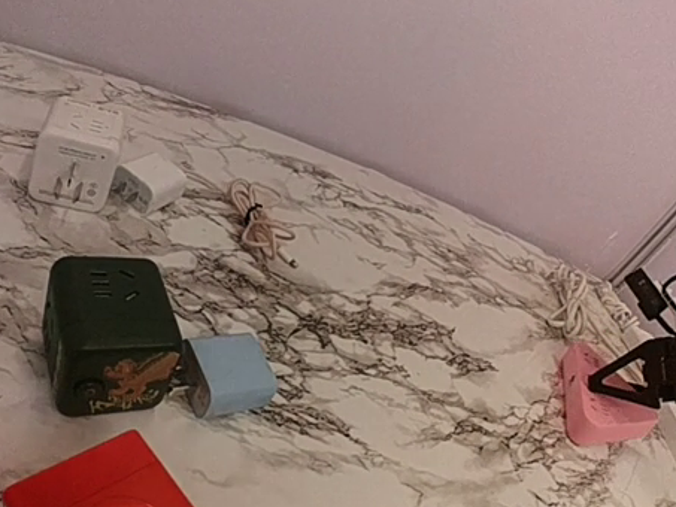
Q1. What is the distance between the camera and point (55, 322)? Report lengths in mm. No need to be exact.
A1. About 198 millimetres

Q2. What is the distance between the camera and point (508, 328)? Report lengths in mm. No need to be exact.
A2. About 528 millimetres

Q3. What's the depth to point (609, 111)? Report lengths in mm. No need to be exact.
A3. About 694 millimetres

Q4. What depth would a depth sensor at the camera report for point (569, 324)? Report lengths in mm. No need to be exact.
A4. About 583 millimetres

